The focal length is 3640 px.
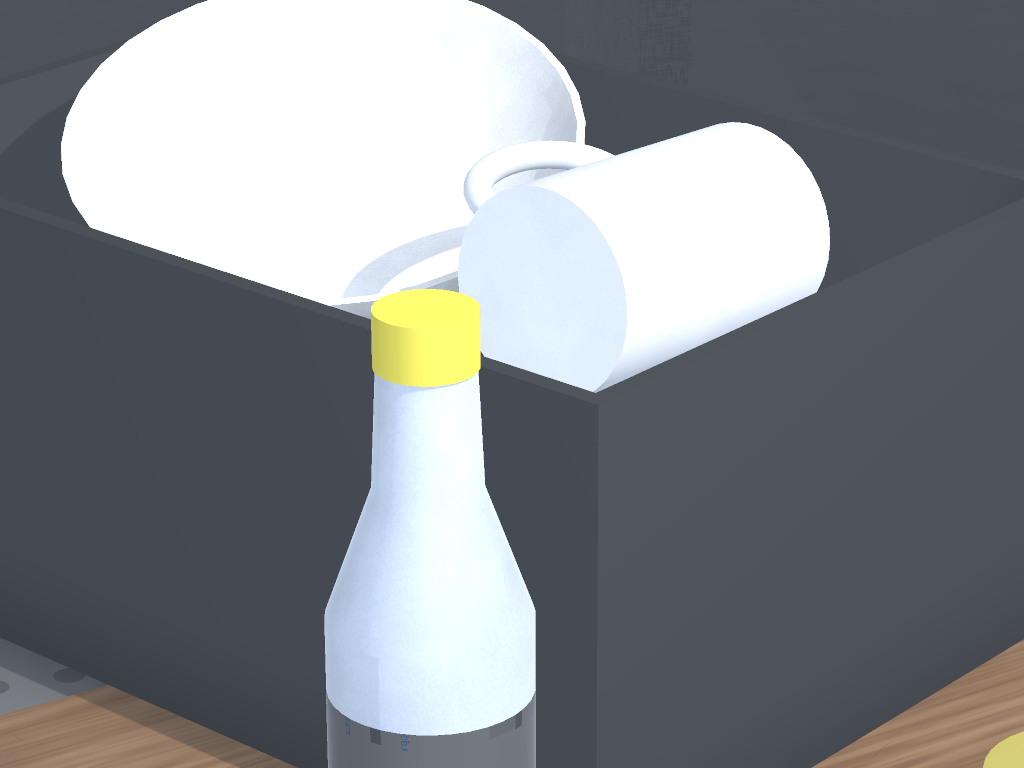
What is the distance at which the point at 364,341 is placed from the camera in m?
1.151

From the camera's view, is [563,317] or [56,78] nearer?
[563,317]

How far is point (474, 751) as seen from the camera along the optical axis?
1.018 m

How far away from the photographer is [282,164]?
1366 mm

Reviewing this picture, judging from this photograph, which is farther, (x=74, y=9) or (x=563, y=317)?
(x=74, y=9)

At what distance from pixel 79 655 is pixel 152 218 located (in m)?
0.162

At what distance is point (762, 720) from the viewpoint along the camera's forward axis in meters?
1.203

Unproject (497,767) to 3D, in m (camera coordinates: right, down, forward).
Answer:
(-0.004, 0.108, 1.025)

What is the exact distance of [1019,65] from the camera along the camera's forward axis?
3981 millimetres

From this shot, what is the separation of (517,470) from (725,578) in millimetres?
87

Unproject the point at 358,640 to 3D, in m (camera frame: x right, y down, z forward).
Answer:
(-0.043, 0.071, 1.011)

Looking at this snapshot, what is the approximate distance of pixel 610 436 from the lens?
109.9 centimetres

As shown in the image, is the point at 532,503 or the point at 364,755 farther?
the point at 532,503

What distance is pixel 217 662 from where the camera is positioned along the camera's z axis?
1.248m

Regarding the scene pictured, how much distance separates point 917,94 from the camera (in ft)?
12.756

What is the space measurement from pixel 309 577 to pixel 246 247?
0.573ft

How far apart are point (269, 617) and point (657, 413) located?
0.180 meters
